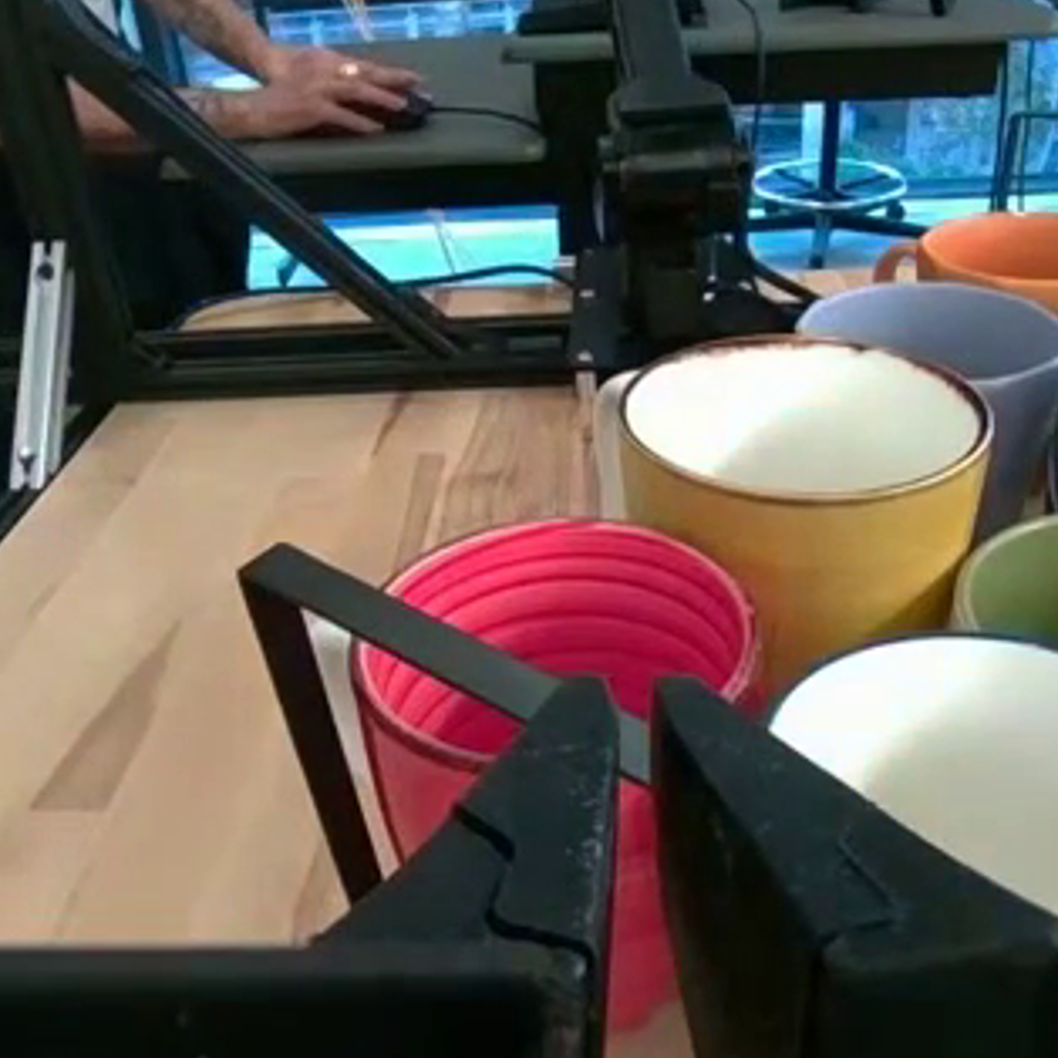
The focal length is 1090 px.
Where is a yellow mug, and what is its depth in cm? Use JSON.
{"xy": [793, 446], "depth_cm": 29.4}
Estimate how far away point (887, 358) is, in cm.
29.8
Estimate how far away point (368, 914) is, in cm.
6.2
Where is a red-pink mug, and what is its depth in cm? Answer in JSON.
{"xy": [591, 598], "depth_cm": 25.6}
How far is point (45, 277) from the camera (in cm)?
65.0
